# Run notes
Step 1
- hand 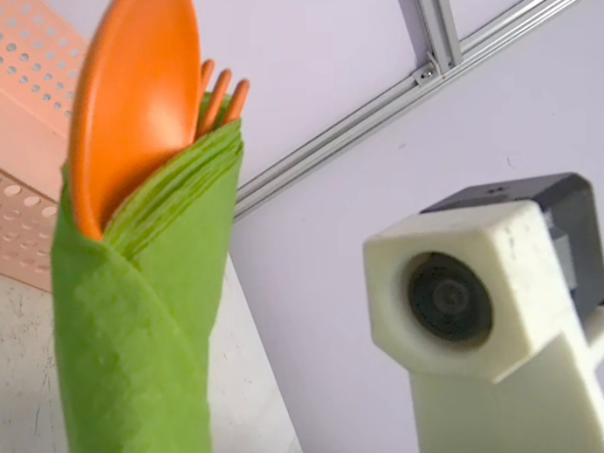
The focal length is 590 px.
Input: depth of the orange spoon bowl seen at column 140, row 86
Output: 10cm.
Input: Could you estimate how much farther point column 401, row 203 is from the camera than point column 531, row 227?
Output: 76cm.
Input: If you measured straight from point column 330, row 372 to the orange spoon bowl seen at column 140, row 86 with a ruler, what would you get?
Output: 79cm.
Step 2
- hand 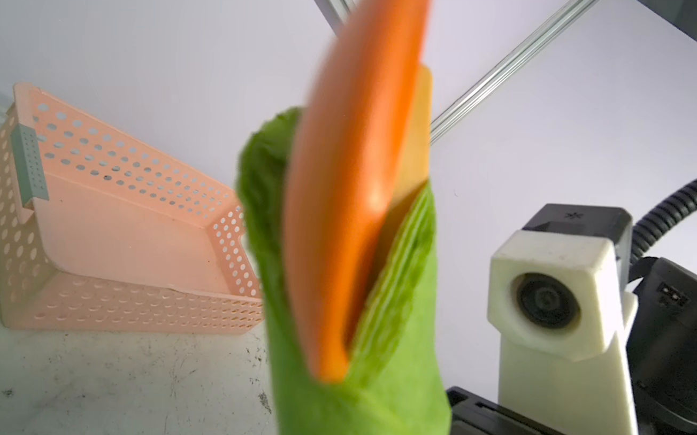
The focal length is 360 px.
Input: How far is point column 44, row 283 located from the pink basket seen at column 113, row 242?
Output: 17cm.
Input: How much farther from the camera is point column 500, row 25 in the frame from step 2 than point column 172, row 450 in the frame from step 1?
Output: 68cm.
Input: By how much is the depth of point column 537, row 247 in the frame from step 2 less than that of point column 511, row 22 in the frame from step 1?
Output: 78cm.
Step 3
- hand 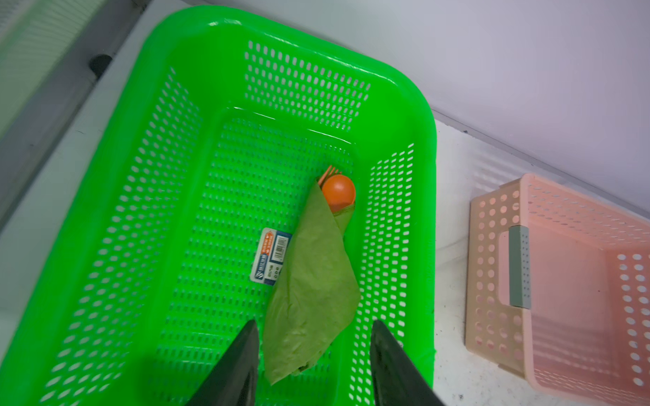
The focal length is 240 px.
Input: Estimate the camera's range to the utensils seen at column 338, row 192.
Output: 27cm.
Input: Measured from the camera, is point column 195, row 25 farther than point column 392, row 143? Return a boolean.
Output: False
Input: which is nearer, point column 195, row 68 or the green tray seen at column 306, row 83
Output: Point column 195, row 68.
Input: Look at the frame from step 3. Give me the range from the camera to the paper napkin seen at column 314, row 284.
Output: 24cm.
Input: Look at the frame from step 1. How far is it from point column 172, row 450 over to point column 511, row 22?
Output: 89cm.
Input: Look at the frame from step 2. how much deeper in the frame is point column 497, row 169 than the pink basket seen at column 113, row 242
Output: 38cm.
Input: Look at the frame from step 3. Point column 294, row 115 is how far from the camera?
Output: 29cm.
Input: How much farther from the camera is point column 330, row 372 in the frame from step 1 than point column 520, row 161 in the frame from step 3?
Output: 44cm.
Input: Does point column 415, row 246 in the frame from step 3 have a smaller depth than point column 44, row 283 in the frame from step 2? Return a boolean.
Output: True
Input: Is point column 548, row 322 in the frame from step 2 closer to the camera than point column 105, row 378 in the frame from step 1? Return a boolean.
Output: False
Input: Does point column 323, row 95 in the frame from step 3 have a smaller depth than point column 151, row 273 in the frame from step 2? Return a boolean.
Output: True
